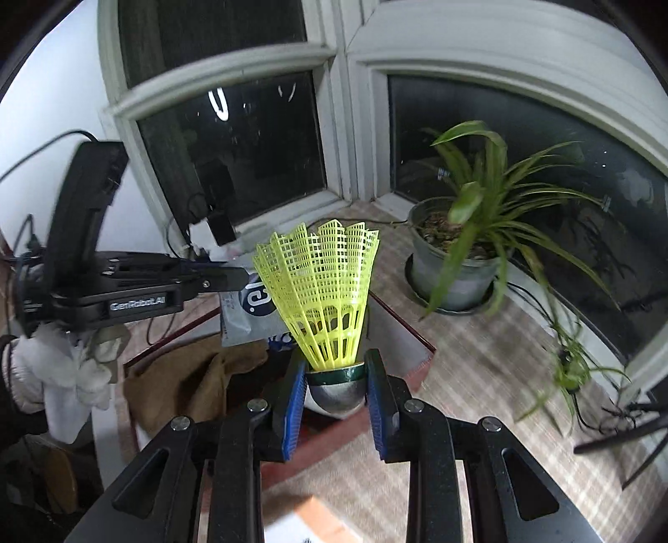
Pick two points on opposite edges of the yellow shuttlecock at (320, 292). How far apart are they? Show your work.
Actual size ≈ 4.9 cm
Opposite edges: (263, 282), (366, 301)
Size in pixels = √((366 − 263)² + (301 − 282)²) = 105 px
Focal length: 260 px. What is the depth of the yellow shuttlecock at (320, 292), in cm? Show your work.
Depth = focal length × actual size ÷ size in pixels = 260 × 4.9 ÷ 105 = 12.1 cm
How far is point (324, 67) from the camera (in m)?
0.371
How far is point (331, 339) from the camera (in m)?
0.109
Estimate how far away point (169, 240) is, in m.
0.405
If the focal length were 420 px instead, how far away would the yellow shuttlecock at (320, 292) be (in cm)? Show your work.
Depth = focal length × actual size ÷ size in pixels = 420 × 4.9 ÷ 105 = 19.6 cm
